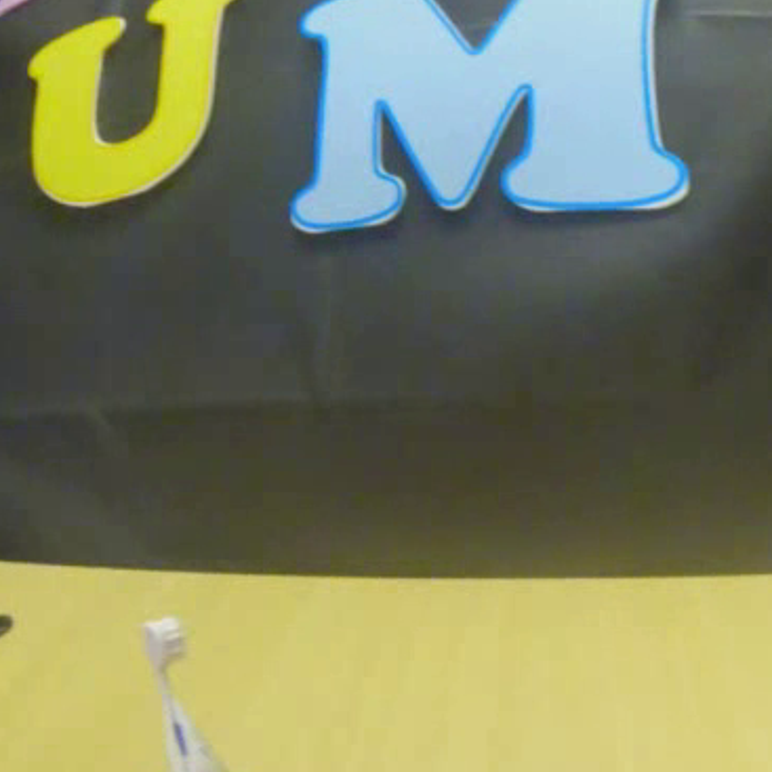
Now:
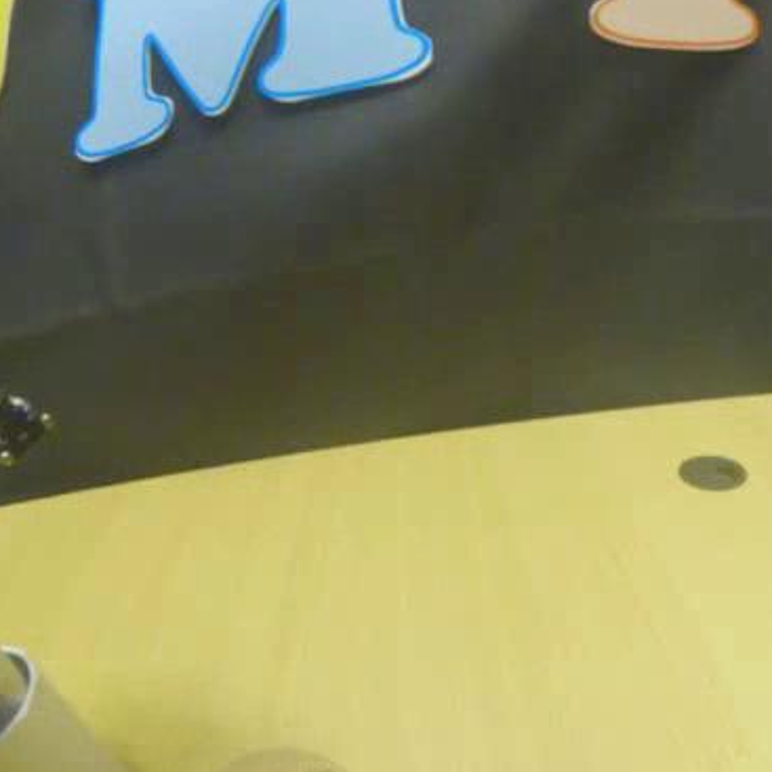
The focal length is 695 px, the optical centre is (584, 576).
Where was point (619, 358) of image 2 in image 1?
out of view
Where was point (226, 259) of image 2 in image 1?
[449, 368]
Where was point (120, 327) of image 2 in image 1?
[324, 415]
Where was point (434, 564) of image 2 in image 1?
[653, 719]
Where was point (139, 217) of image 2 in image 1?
[359, 305]
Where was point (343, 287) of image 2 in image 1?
[569, 416]
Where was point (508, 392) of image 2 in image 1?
[713, 540]
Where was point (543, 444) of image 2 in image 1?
[747, 598]
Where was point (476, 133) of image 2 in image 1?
[720, 278]
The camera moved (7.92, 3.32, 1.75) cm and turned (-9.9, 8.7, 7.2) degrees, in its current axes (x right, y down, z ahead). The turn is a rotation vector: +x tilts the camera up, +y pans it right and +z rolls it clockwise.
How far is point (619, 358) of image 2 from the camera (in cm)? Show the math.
Same point in image 1: out of view, so can't triangulate
Depth ≈ 59.2 cm
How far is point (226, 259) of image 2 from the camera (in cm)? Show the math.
Same point in image 1: (449, 368)
Lens distortion: too large to triangulate
Depth ≈ 47.8 cm
